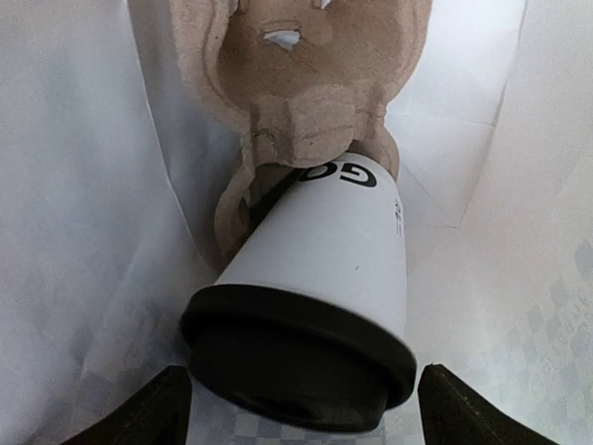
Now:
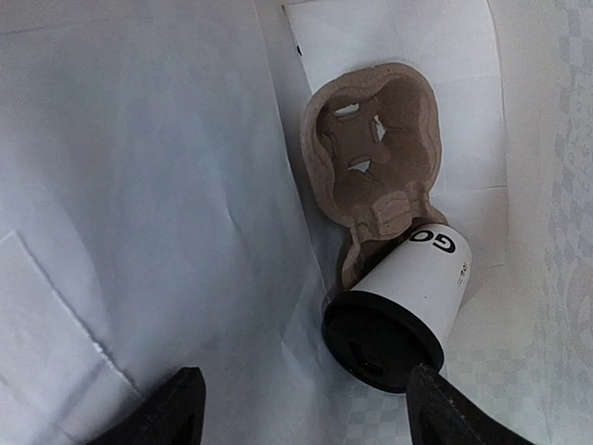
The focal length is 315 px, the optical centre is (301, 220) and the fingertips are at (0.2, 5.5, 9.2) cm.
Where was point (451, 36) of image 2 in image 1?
out of view
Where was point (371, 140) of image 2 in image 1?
[308, 2]
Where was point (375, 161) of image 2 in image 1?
[307, 38]
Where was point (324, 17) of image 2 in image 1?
out of view
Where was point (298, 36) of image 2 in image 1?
out of view
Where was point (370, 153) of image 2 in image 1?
[301, 21]
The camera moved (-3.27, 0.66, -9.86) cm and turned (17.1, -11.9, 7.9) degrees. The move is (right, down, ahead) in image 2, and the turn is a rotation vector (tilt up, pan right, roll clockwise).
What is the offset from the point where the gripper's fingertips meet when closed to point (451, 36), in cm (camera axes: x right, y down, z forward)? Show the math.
Same point in image 1: out of view, so can't triangulate
Estimated depth ≈ 20.0 cm
Right of the camera ≈ 11.9 cm
Down from the camera ≈ -14.6 cm
From the fingertips = (right, down, depth) − fingertips = (11.9, -14.6, 20.0) − (0.2, 5.5, 9.2) = (11.7, -20.1, 10.8) cm
Is that point where the fingertips would close? no
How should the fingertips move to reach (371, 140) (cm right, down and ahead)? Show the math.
Same point in image 1: (308, 2)
Lens distortion: too large to triangulate
Estimated depth ≈ 23.0 cm
Right of the camera ≈ 5.3 cm
Down from the camera ≈ -6.1 cm
From the fingertips = (right, down, depth) − fingertips = (5.3, -6.1, 23.0) − (0.2, 5.5, 9.2) = (5.1, -11.6, 13.8) cm
Is that point where the fingertips would close? no
